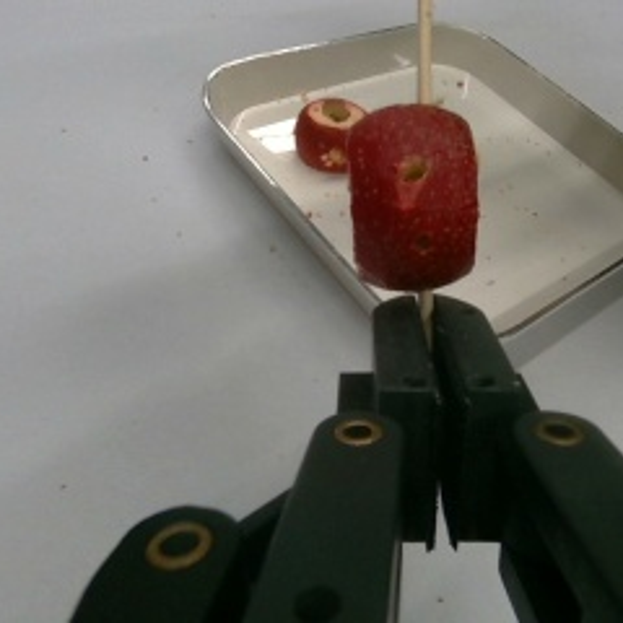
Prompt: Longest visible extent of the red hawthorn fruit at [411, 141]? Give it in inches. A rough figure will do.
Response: 1in

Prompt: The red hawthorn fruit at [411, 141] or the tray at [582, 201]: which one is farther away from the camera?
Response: the tray

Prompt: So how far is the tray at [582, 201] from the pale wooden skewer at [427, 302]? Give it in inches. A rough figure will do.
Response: 6in

